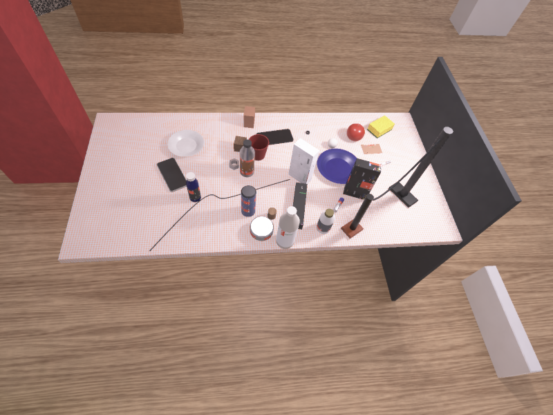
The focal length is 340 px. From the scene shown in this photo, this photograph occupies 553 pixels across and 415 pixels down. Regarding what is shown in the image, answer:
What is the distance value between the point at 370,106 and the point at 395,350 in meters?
1.840

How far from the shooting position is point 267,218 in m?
1.227

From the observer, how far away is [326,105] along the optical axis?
2712 mm

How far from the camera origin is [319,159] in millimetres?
1416

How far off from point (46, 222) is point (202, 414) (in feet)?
4.567

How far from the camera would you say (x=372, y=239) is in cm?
125.5

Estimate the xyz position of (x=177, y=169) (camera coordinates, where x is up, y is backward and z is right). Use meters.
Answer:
(0.148, -1.341, -0.391)

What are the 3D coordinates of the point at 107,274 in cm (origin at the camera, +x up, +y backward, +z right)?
(-36.7, -185.4, -92.0)

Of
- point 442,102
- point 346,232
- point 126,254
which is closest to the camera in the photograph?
point 126,254

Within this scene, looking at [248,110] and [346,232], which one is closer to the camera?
[346,232]

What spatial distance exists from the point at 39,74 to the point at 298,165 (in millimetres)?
1273

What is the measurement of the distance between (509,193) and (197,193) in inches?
40.39

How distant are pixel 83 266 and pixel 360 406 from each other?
5.263 ft

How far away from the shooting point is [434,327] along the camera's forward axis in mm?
1845

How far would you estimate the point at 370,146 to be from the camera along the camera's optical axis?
1.501 meters

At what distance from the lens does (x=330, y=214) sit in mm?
1166

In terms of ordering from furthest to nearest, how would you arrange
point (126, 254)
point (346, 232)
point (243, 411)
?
point (243, 411) → point (346, 232) → point (126, 254)

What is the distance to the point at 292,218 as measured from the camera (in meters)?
1.061

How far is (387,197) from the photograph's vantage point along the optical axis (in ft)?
4.468

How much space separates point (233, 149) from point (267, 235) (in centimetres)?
43.1

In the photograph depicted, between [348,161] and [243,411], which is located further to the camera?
[243,411]

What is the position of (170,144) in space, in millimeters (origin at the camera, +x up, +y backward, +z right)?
(260, -1399, -436)
